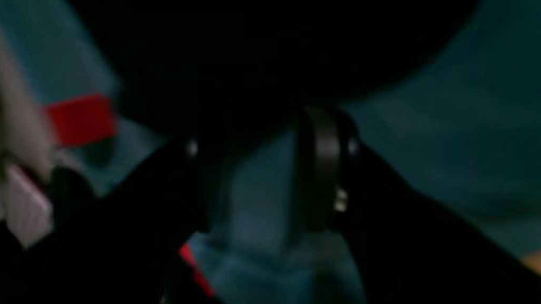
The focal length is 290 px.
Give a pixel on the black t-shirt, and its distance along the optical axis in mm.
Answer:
(265, 30), 113 mm

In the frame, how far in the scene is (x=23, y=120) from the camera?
1.044 ft

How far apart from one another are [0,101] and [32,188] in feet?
0.358

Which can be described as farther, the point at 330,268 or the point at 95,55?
the point at 95,55

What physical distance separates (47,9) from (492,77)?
0.258 meters

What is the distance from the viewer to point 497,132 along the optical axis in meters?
0.085

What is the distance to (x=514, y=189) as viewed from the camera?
8.9cm

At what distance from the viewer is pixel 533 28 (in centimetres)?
7.2

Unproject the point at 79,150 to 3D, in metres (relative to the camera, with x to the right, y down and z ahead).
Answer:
(-0.173, -0.001, 0.260)

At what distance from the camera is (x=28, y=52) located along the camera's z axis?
0.792 feet

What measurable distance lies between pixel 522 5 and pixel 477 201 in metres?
0.059

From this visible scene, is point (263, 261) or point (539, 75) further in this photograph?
point (263, 261)

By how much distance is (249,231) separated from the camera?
16.8 centimetres

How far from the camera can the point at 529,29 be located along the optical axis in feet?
0.239

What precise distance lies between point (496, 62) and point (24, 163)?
50.6 centimetres

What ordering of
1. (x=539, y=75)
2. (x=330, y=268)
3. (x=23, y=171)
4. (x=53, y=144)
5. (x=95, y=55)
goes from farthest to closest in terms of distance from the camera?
(x=23, y=171)
(x=53, y=144)
(x=95, y=55)
(x=330, y=268)
(x=539, y=75)

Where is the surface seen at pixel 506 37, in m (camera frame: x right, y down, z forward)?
(0.063, -0.031, 0.076)

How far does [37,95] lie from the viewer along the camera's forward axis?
0.266 meters
